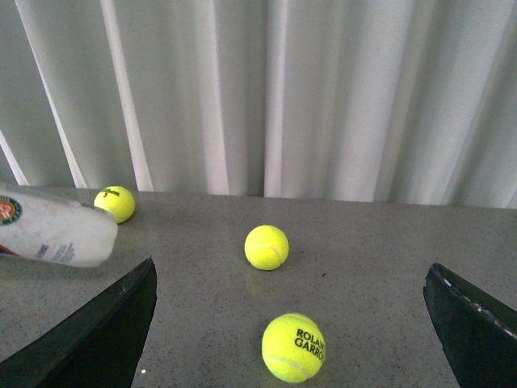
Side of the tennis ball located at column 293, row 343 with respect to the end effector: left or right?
Right!
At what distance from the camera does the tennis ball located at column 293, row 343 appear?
Around 32.1 cm.
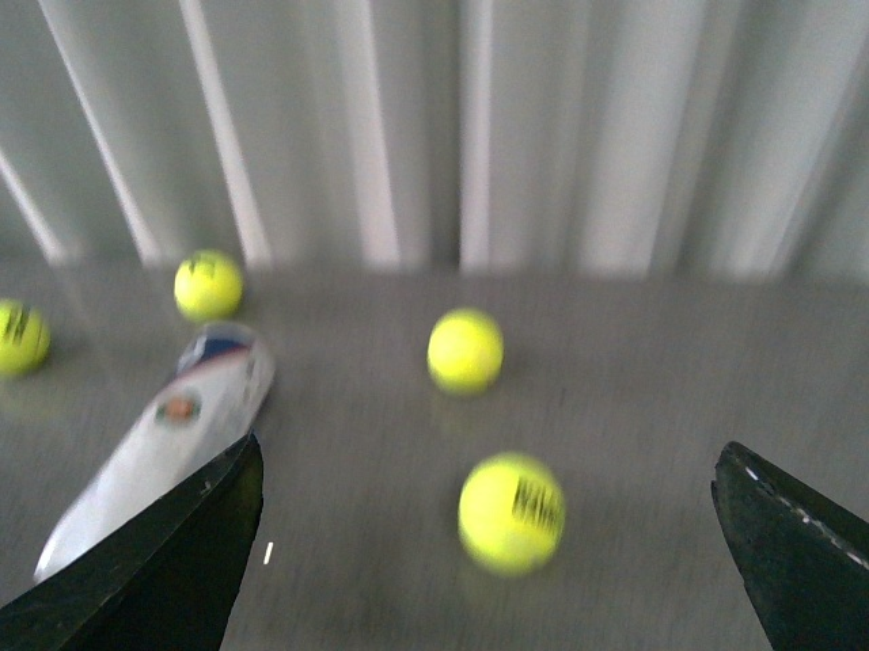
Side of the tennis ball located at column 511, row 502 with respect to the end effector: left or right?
Right!
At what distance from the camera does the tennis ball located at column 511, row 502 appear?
Around 32.6 cm.
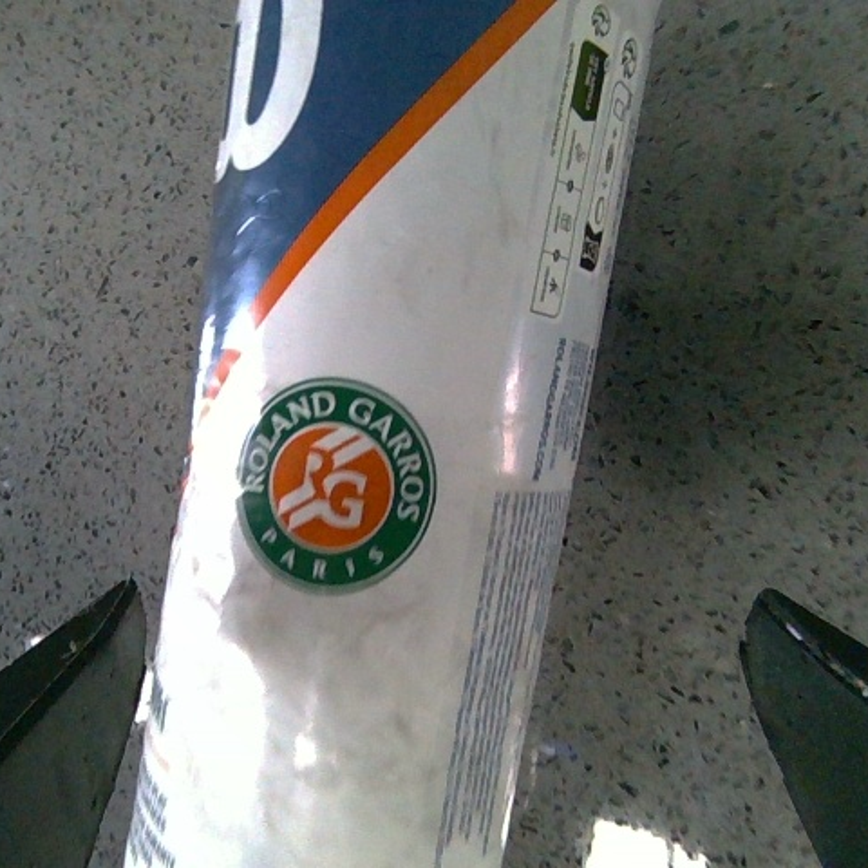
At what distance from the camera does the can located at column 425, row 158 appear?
Around 9.1 cm.
